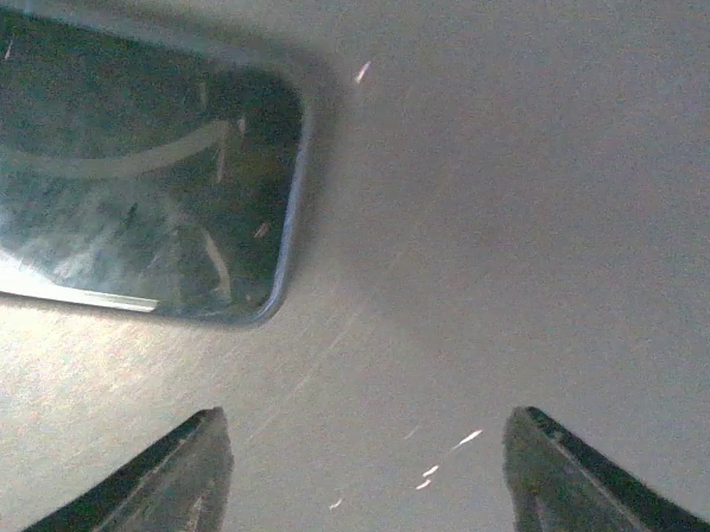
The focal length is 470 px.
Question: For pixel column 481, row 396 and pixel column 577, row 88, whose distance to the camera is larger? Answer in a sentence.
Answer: Of pixel column 481, row 396 and pixel column 577, row 88, the one with the larger depth is pixel column 481, row 396.

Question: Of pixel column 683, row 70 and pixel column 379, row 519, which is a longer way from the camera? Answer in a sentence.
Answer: Out of pixel column 683, row 70 and pixel column 379, row 519, the one further from the camera is pixel column 379, row 519.

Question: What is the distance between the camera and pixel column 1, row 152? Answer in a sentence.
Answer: The depth at pixel column 1, row 152 is 119 mm.

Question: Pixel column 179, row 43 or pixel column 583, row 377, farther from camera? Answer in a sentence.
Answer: Between pixel column 583, row 377 and pixel column 179, row 43, the one that lies farther from the camera is pixel column 583, row 377.

